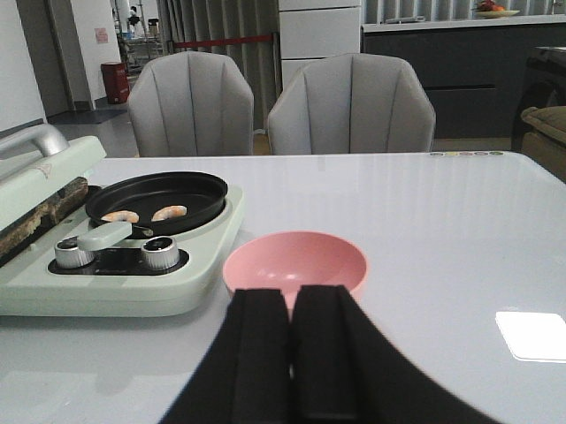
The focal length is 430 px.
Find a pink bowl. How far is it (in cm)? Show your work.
Location: (295, 262)
Edge pixels: (227, 287), (363, 254)
Apparent size = sqrt((363 - 227)^2 + (287 - 254)^2) = 140 px
Real size ≈ 12.9 cm
Distance = focal length * real size / apparent size = 430 * 12.9 / 140 = 39.6 cm
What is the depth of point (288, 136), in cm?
130.2
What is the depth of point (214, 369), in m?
0.079
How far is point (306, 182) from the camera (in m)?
0.762
